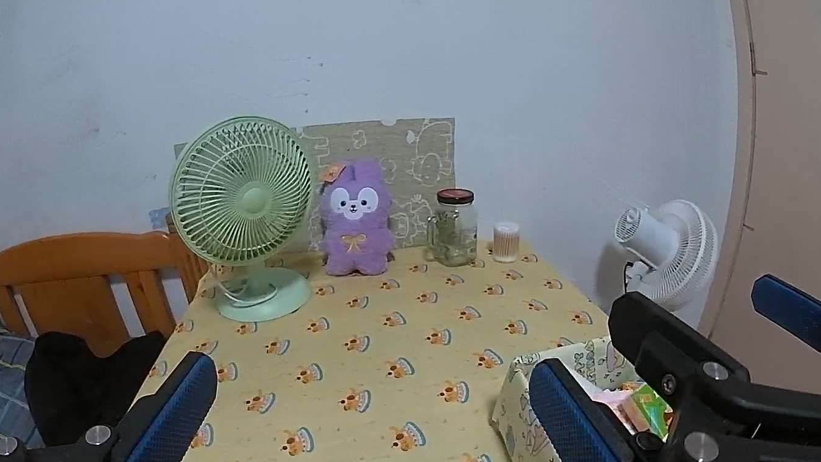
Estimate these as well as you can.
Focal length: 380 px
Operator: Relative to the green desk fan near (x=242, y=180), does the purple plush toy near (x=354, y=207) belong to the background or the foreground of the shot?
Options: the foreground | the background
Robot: the background
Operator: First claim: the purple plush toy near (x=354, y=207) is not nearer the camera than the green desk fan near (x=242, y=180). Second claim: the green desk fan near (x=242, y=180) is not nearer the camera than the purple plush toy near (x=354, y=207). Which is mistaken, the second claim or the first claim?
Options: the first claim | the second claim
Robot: the second claim
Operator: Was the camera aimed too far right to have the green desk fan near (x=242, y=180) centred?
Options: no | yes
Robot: yes
